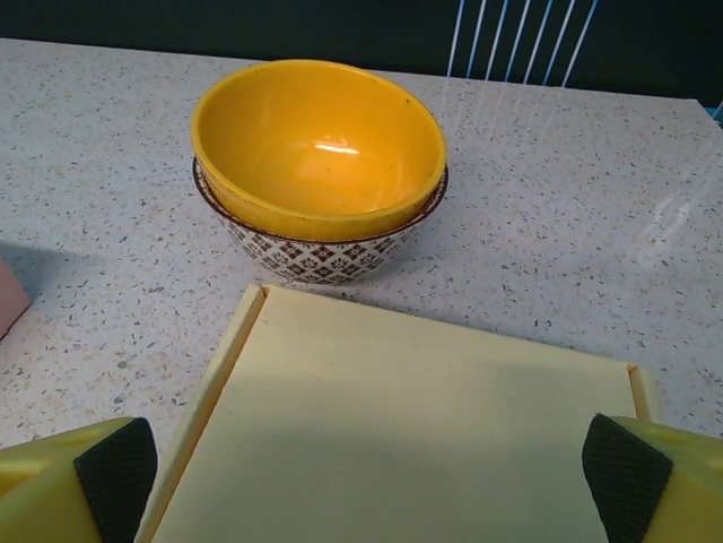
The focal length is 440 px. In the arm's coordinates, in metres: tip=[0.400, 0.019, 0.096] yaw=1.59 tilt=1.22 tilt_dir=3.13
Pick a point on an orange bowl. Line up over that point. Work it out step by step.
Orange bowl: pixel (319, 153)
Going straight down, the gripper lands at: (359, 506)
Offset right in the picture ≈ -0.023 m
Offset up in the picture ≈ 0.173 m
Picture right, in the arm's axes = (cos(yaw), sin(yaw)) = (cos(1.59), sin(1.59)) = (-0.019, 1.000)
Picture up, in the arm's axes = (-sin(yaw), cos(yaw)) = (-1.000, -0.019)
Move = offset right × picture right + offset up × picture up = -0.023 × (-0.019, 1.000) + 0.173 × (-1.000, -0.019) = (-0.173, -0.026) m
Target = tip + move = (0.400, 0.019) + (-0.173, -0.026) = (0.227, -0.007) m
Length of the move = √((-0.173)² + (-0.026)²) = 0.175 m
Lined up to begin with (within 0.02 m)? 0.175 ≥ 0.02, so no
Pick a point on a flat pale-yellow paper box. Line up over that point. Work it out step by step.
Flat pale-yellow paper box: pixel (395, 420)
Going straight down, the gripper lands at: (359, 506)
Offset right in the picture ≈ 0.011 m
Offset up in the picture ≈ 0.026 m
Picture right, in the arm's axes = (cos(yaw), sin(yaw)) = (cos(1.59), sin(1.59)) = (-0.019, 1.000)
Picture up, in the arm's axes = (-sin(yaw), cos(yaw)) = (-1.000, -0.019)
Move = offset right × picture right + offset up × picture up = 0.011 × (-0.019, 1.000) + 0.026 × (-1.000, -0.019) = (-0.026, 0.011) m
Target = tip + move = (0.400, 0.019) + (-0.026, 0.011) = (0.374, 0.030) m
Length of the move = √((-0.026)² + 0.011²) = 0.028 m
Lined up to begin with (within 0.02 m)? 0.028 ≥ 0.02, so no
